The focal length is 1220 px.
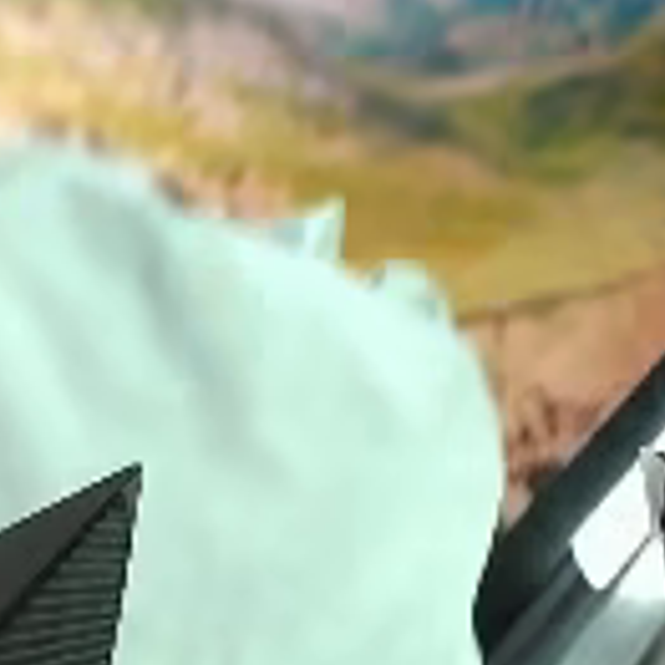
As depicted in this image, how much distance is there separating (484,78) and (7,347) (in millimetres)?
319

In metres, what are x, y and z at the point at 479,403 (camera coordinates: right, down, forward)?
(0.075, 0.036, 0.618)

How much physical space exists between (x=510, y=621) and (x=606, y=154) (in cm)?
28.2

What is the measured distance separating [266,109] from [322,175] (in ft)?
0.134

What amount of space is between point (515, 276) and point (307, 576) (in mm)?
213

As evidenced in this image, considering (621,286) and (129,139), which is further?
(621,286)

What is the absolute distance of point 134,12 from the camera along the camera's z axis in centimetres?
51.0

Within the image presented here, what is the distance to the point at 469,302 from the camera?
62.3 cm

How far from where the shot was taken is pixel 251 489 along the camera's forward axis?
0.510m

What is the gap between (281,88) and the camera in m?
0.558

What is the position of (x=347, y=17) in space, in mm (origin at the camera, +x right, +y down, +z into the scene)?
(7, -152, 588)

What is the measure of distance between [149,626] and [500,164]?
315 mm

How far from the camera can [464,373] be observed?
61.2cm

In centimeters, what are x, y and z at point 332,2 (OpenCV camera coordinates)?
(0.0, -15.9, 58.5)

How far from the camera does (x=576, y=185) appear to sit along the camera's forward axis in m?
0.696

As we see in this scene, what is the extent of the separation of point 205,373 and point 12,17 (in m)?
0.157

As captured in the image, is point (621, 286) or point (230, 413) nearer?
point (230, 413)

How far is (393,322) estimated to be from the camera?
22.84 inches

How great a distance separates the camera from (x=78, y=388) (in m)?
0.464

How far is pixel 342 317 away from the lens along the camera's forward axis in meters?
0.556
